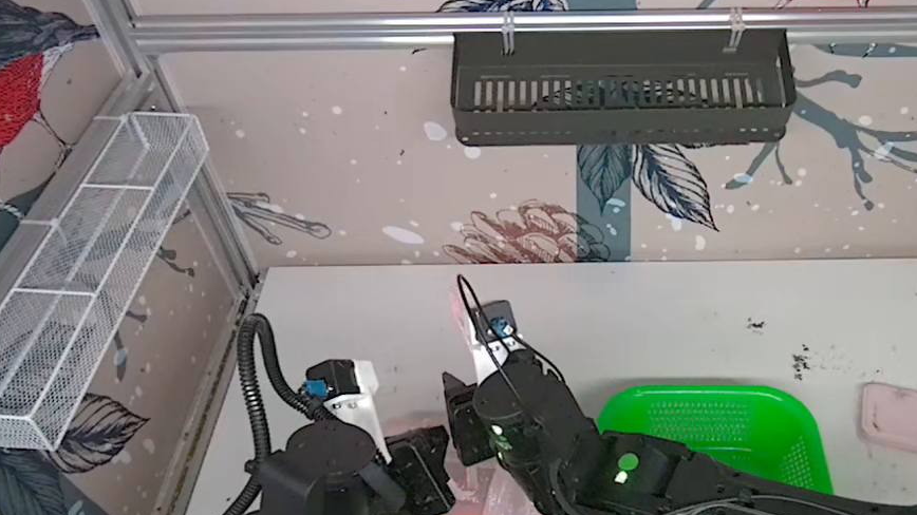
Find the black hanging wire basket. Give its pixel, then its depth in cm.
(497, 100), 96.3 cm
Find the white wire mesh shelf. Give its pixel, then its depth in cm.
(115, 209), 88.9 cm
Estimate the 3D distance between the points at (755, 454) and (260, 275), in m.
0.85
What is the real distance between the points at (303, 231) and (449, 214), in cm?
23.7
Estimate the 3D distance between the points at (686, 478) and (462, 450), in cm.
21.9
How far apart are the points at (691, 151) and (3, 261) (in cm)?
86.1
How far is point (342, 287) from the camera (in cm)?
125.6
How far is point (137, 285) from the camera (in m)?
0.81
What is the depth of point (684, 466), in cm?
56.1
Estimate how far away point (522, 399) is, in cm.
55.5
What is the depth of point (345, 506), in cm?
50.3
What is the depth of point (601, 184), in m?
1.19
